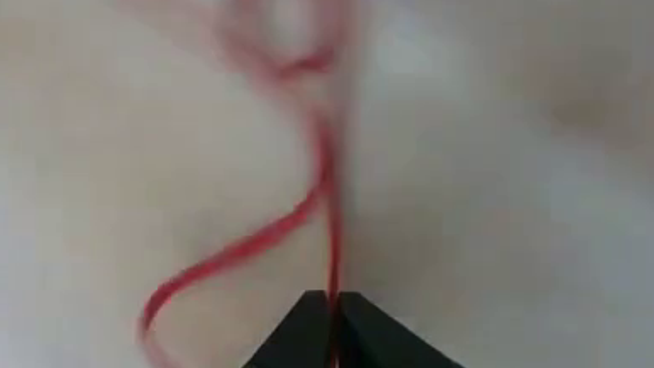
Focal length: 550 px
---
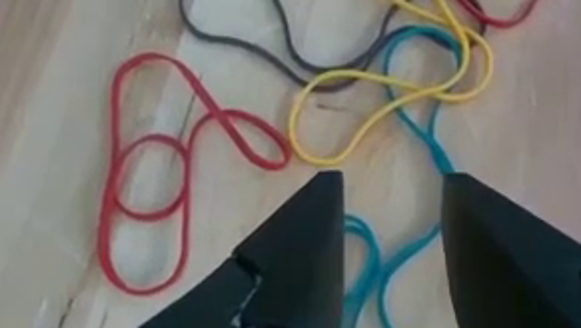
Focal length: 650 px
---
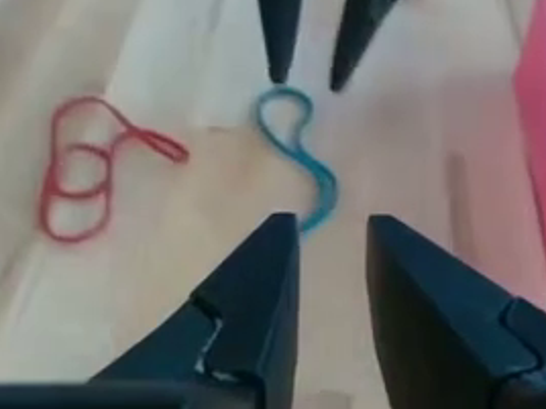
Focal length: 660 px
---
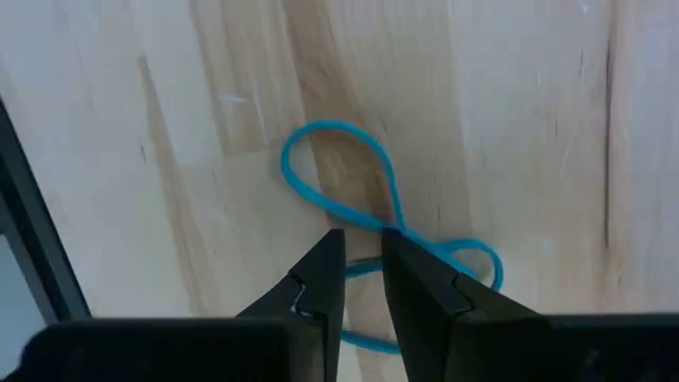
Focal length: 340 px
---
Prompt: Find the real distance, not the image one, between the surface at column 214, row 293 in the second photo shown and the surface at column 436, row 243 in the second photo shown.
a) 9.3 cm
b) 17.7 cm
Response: b

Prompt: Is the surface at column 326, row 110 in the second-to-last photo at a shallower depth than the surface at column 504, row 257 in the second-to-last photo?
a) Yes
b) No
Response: b

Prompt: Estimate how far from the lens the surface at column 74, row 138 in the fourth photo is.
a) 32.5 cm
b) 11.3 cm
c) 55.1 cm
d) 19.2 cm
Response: b

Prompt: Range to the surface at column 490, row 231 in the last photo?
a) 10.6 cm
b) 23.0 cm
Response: a

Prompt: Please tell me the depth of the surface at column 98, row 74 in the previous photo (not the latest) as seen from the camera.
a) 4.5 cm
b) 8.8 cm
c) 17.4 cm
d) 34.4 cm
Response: d

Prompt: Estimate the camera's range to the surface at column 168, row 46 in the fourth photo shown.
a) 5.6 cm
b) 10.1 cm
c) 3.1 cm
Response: b

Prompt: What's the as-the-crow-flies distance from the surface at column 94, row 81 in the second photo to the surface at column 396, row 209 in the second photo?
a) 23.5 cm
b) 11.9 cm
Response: b

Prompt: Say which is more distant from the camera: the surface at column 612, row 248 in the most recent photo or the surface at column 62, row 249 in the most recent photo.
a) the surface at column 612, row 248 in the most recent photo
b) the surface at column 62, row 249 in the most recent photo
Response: b

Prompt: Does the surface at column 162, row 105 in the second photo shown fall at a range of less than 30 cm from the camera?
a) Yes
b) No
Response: a

